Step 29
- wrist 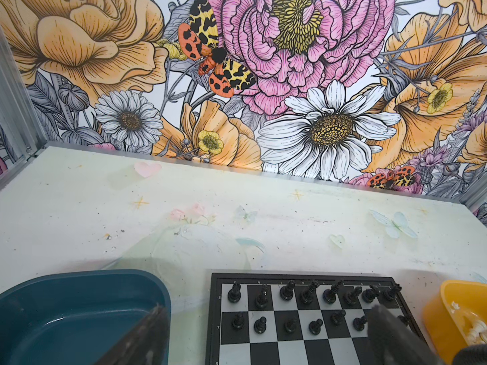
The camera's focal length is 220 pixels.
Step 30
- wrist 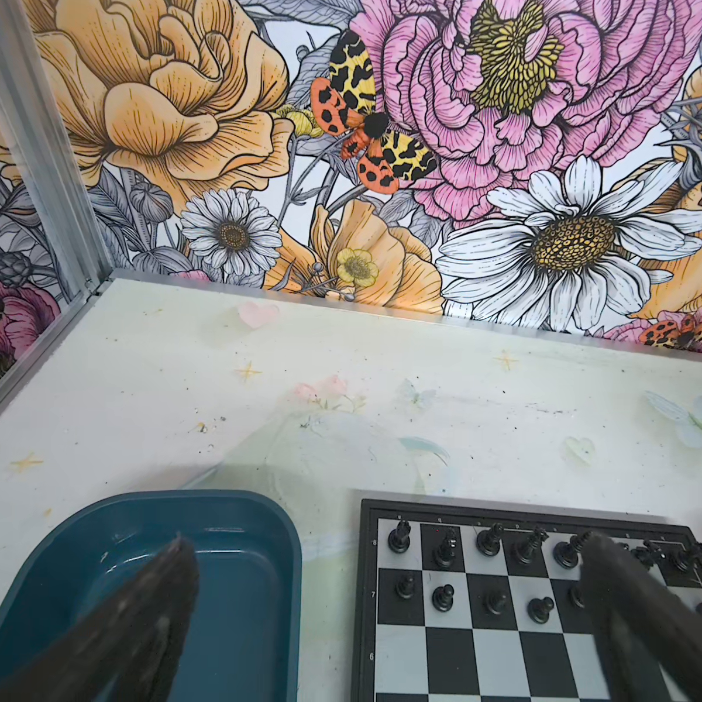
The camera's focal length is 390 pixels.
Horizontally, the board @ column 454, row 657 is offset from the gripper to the right.
